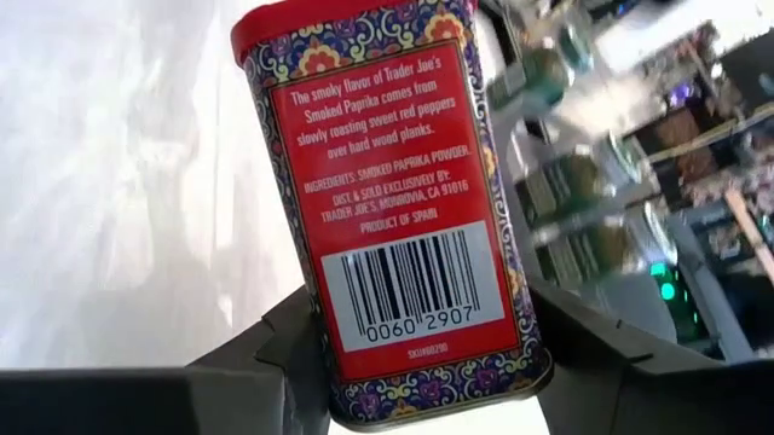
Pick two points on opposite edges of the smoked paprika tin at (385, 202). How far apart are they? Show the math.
Actual size ~ 4.1 cm
Endpoints: (291, 224), (501, 177)
Size in pixels = sqrt((501 - 291)**2 + (224 - 177)**2) = 215 px
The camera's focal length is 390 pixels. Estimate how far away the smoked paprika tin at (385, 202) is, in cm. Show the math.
Depth = focal length * actual size / size in pixels = 390 * 4.1 / 215 = 7.4 cm
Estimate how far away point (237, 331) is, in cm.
17.2
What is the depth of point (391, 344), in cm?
7.5
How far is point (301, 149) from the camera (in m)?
0.072
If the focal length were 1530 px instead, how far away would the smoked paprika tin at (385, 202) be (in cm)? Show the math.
Depth = focal length * actual size / size in pixels = 1530 * 4.1 / 215 = 29.2 cm
